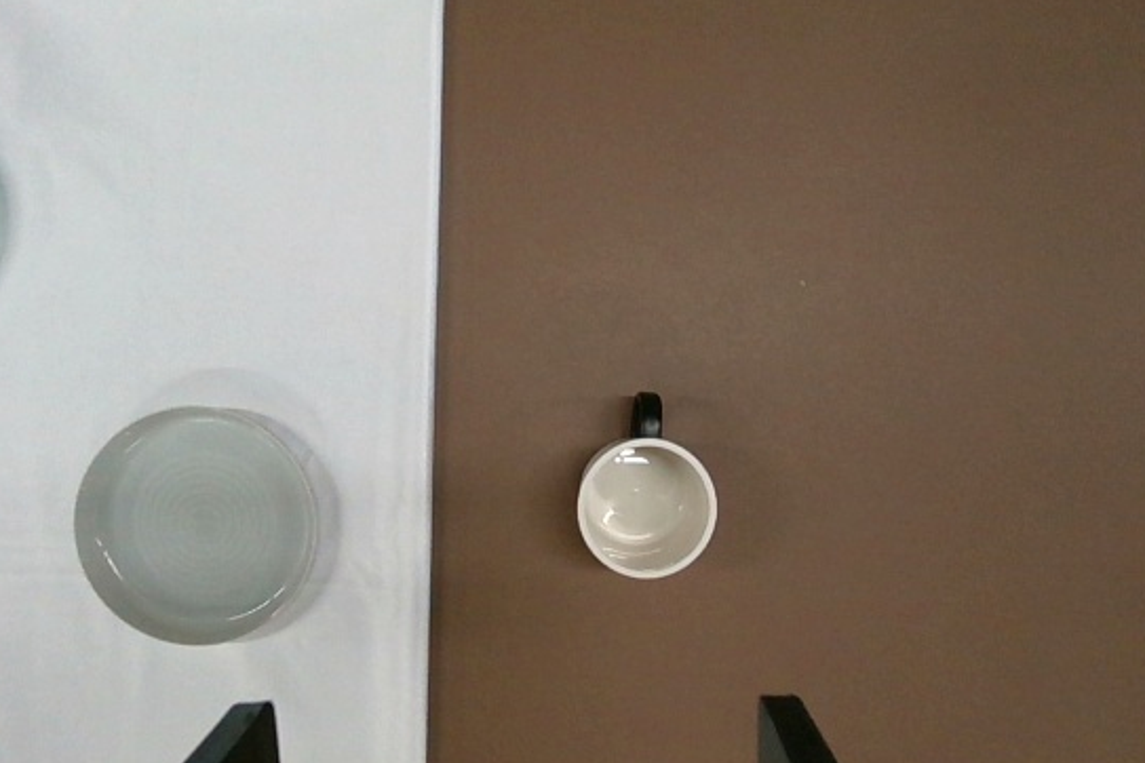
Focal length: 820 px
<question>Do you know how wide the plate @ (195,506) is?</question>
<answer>18.4 centimeters</answer>
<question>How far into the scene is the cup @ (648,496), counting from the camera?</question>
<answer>63.0 centimeters</answer>
